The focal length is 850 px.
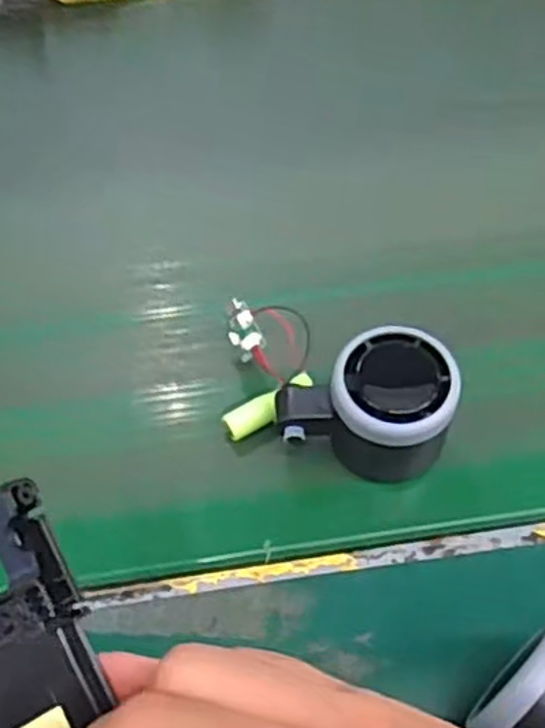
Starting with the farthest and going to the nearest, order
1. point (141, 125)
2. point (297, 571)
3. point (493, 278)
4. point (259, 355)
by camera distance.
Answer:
point (141, 125)
point (493, 278)
point (259, 355)
point (297, 571)

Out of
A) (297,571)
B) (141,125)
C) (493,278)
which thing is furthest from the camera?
(141,125)

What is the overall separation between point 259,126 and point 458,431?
23.1cm

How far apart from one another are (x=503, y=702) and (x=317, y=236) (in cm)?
29.9

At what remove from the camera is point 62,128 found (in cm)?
55.1

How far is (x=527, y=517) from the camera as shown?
40.0cm

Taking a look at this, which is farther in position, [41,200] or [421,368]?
[41,200]

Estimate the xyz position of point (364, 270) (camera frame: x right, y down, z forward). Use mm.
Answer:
(53, -50, 500)

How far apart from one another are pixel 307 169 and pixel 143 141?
0.323 feet

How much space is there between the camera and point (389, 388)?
38.4cm

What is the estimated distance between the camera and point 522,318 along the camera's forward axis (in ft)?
1.538

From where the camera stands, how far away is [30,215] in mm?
515

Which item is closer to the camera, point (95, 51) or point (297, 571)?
point (297, 571)

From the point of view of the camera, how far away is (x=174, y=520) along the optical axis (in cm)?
41.2

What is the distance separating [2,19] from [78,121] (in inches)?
4.05

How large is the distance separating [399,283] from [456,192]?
7.6 centimetres

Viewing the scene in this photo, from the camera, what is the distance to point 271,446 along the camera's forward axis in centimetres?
42.6

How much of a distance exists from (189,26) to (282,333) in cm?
25.7

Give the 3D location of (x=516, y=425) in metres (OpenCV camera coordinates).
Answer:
(0.127, 0.033, 0.436)

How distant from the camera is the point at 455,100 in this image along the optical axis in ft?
1.851

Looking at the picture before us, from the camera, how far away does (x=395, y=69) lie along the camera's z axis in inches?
22.55

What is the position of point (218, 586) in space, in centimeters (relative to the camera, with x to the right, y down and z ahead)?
(-2.5, 10.2, 38.0)

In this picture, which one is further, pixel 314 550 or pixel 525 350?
pixel 525 350
